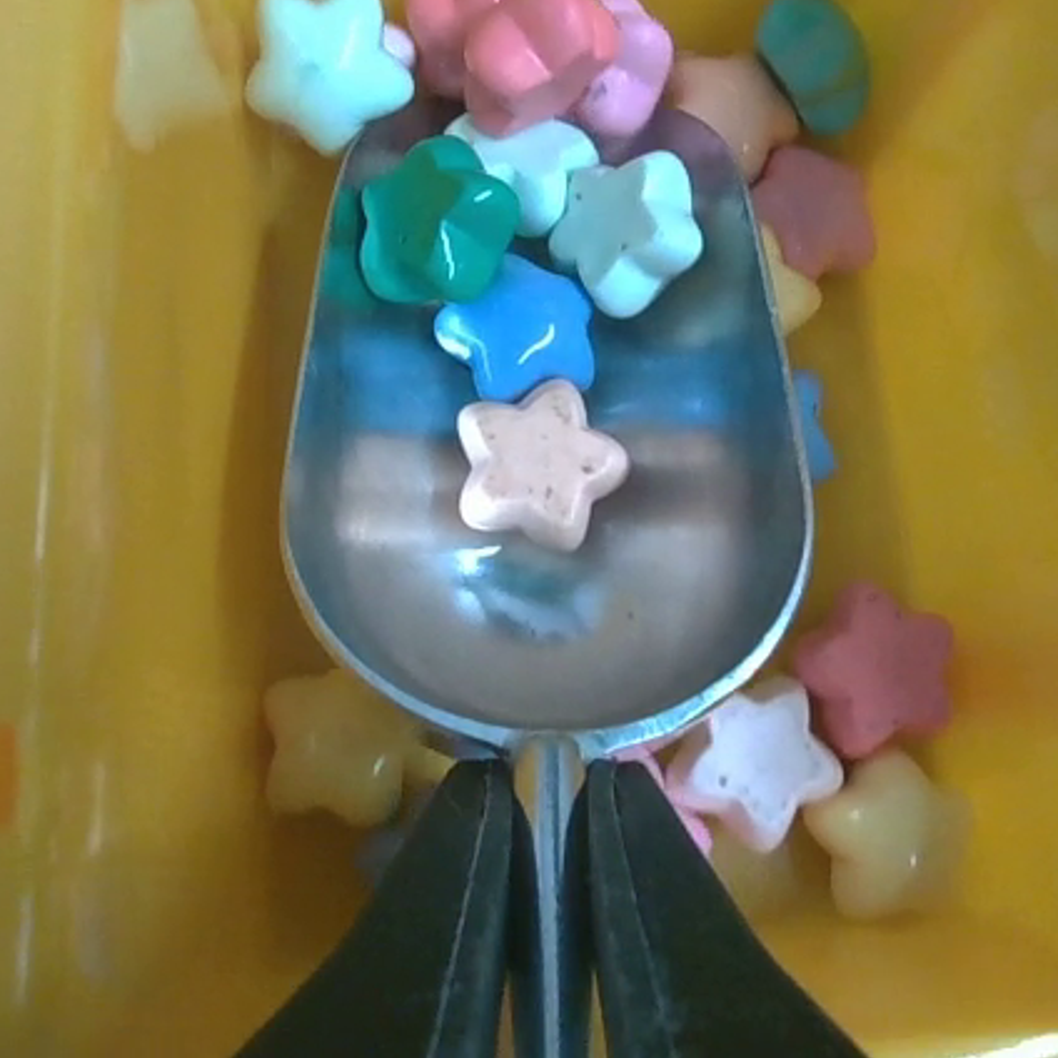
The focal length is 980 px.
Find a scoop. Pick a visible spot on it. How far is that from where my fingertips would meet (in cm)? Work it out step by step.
Where the fingertips would meet: at (551, 825), depth: about 9.5 cm
Scoop: at (535, 655), depth: about 10.8 cm
Ahead = object depth - fingertip depth = 10.8 - 9.5 = 1.3 cm
Right of the fingertips: about -0.2 cm
Down from the fingertips: about -1.4 cm
Total distance = sqrt(ahead^2 + right^2 + down^2) = sqrt(1.3^2 + (-0.2)^2 + (-1.4)^2) = 1.9 cm
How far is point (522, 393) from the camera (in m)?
0.13
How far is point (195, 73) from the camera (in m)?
0.12
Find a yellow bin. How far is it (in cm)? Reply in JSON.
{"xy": [31, 620], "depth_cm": 6.9}
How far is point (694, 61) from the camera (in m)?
0.16
